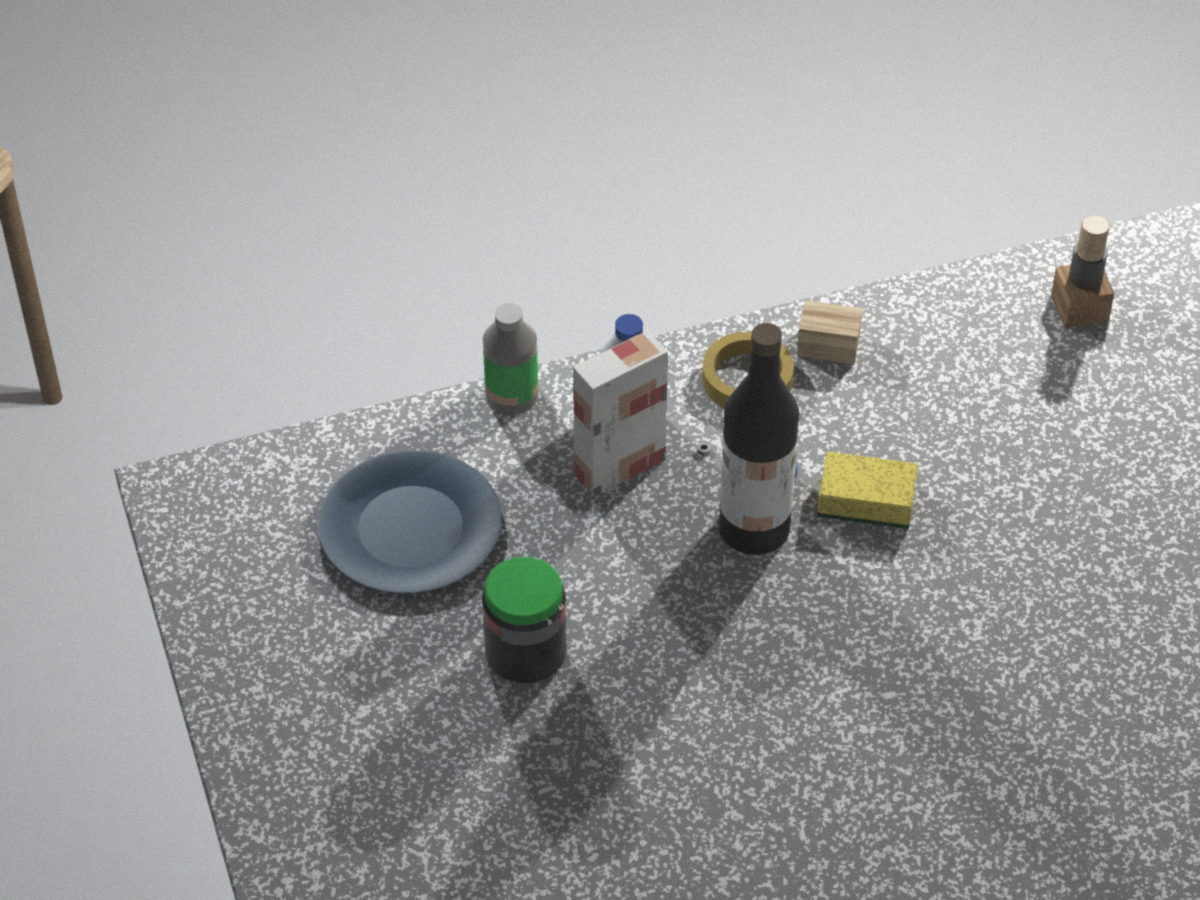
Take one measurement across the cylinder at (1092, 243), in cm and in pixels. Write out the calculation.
Physical span ≈ 5.1 cm
Endpoints: (1089, 261), (1097, 216)
Span in pixels = √((1097 − 1089)² + (261 − 216)²) = 46 px
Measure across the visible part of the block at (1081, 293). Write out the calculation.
Physical span ≈ 6.8 cm
Endpoints: (1052, 298), (1112, 289)
Span in pixels = √((1112 − 1052)² + (298 − 289)²) = 61 px
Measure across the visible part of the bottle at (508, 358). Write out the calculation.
Physical span ≈ 5.8 cm
Endpoints: (483, 359), (537, 358)
Span in pixels = √((537 − 483)² + (359 − 358)²) = 54 px
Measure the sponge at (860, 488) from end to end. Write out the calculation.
Physical span ≈ 9.8 cm
Endpoints: (821, 483), (913, 496)
Span in pixels = √((913 − 821)² + (496 − 483)²) = 93 px
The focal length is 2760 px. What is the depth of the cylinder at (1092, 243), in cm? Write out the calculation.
Depth = focal length × physical span ÷ span in pixels = 2760 × 5.1 ÷ 46 = 306.0 cm
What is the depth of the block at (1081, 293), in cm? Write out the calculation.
Depth = focal length × physical span ÷ span in pixels = 2760 × 6.8 ÷ 61 = 307.7 cm
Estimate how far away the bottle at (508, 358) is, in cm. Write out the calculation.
Depth = focal length × physical span ÷ span in pixels = 2760 × 5.8 ÷ 54 = 296.4 cm
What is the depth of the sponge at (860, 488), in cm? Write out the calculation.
Depth = focal length × physical span ÷ span in pixels = 2760 × 9.8 ÷ 93 = 290.8 cm
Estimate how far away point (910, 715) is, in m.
2.773
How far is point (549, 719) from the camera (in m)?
2.771
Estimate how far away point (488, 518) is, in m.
2.924
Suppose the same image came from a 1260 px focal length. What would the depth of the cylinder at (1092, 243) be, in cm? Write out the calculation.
Depth = focal length × physical span ÷ span in pixels = 1260 × 5.1 ÷ 46 = 139.7 cm
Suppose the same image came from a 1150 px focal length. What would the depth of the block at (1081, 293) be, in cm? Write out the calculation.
Depth = focal length × physical span ÷ span in pixels = 1150 × 6.8 ÷ 61 = 128.2 cm
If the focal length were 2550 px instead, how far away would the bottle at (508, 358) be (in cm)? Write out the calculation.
Depth = focal length × physical span ÷ span in pixels = 2550 × 5.8 ÷ 54 = 273.9 cm
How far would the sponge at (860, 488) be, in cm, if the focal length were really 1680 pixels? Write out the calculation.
Depth = focal length × physical span ÷ span in pixels = 1680 × 9.8 ÷ 93 = 177.0 cm
